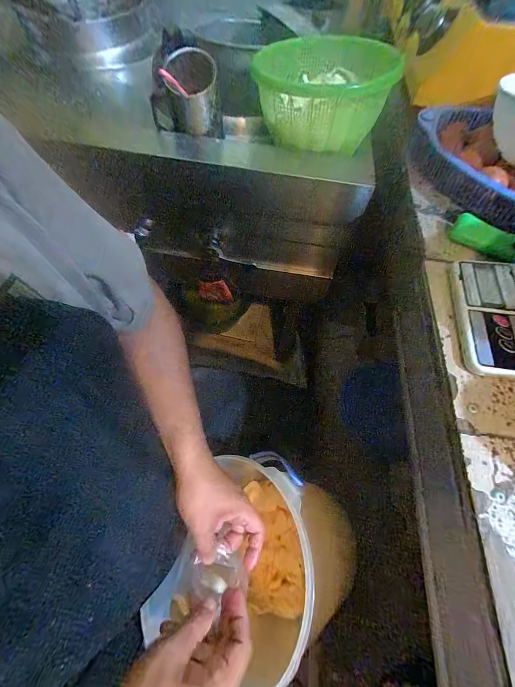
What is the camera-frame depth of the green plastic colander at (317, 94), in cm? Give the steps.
Opposite edges: (250, 72), (402, 72)
True size across the line of sight ~ 25.8 cm
Apparent size = 402 - 250 = 152 px
Focal length ~ 270 px
Depth = focal length * true size / apparent size = 270 * 25.8 / 152 = 45.8 cm
